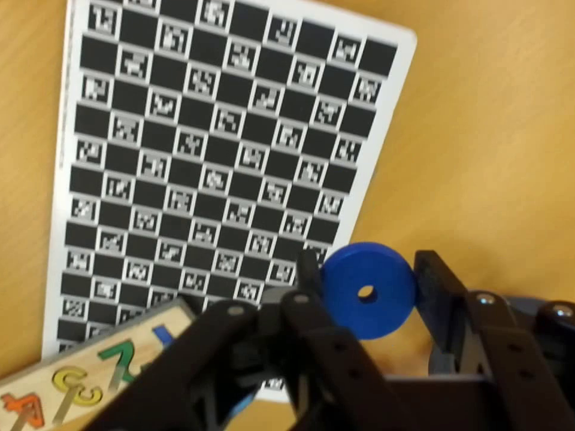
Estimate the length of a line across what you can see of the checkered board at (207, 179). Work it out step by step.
True size: about 20.2 cm
Opposite edges: (56, 169), (365, 191)
Apparent size = sqrt((365 - 56)^2 + (191 - 169)^2) = 310 px
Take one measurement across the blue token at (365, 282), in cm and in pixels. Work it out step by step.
True size: about 3.7 cm
Opposite edges: (345, 246), (392, 331)
Apparent size = sqrt((392 - 345)^2 + (331 - 246)^2) = 97 px
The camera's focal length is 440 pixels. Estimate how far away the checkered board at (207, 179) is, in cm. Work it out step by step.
Depth = focal length * true size / apparent size = 440 * 20.2 / 310 = 28.7 cm
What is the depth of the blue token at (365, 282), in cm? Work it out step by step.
Depth = focal length * true size / apparent size = 440 * 3.7 / 97 = 16.8 cm
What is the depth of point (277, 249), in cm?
31.3
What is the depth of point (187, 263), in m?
0.31
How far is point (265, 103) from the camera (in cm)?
27.4
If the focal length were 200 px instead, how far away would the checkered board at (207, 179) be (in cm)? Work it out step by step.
Depth = focal length * true size / apparent size = 200 * 20.2 / 310 = 13.0 cm
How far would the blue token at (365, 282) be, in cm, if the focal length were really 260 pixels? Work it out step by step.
Depth = focal length * true size / apparent size = 260 * 3.7 / 97 = 9.9 cm
